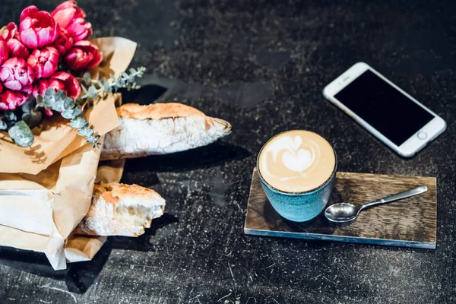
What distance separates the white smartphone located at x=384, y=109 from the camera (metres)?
approximately 1.016 metres

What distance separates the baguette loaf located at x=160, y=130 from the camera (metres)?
approximately 0.988 metres

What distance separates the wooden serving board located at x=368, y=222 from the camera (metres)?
approximately 0.921 metres

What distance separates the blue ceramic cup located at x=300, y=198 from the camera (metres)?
approximately 0.873 metres

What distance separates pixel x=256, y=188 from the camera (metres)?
approximately 0.967 metres

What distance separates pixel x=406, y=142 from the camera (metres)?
approximately 0.987 metres

